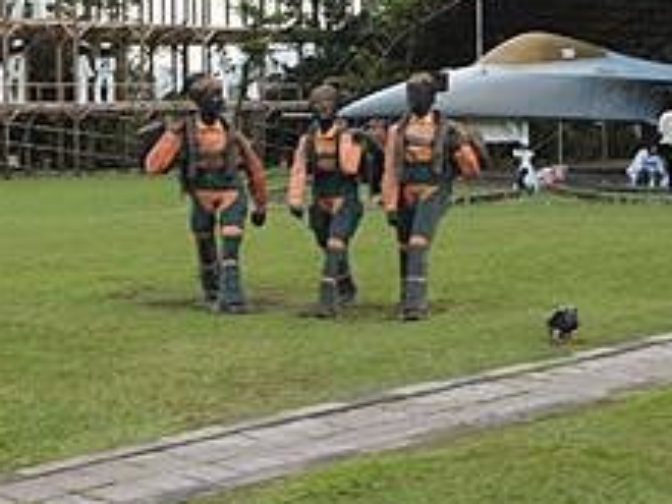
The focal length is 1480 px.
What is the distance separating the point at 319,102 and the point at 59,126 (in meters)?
28.4

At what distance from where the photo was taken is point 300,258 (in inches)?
627

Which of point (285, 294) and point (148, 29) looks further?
point (148, 29)

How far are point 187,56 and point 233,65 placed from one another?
6.67 ft

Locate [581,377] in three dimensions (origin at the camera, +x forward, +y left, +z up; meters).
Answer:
(8.49, -1.41, -0.72)

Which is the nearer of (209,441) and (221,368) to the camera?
(209,441)

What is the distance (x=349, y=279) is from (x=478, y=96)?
1338cm

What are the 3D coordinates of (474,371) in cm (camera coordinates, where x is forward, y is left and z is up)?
(877, -82, -70)

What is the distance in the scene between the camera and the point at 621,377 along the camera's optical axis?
8.47m

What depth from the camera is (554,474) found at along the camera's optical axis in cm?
624

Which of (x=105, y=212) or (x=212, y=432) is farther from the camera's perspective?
(x=105, y=212)

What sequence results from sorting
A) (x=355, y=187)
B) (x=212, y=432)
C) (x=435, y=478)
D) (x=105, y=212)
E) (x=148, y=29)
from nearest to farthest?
(x=435, y=478) < (x=212, y=432) < (x=355, y=187) < (x=105, y=212) < (x=148, y=29)

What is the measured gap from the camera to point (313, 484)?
6.22 metres

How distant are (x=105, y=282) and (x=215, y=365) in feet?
15.5

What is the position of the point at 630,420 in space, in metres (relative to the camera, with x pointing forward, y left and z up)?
(7.22, -1.44, -0.82)

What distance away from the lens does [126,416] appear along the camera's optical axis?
784cm

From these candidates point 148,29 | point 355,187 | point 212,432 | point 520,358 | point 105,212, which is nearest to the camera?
point 212,432

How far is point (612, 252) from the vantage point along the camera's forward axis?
1536 centimetres

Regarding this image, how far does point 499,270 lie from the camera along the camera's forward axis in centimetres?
1412

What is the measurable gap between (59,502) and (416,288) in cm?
547

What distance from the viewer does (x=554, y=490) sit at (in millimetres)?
6000

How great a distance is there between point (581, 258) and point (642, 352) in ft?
18.8

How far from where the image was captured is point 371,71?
122 feet
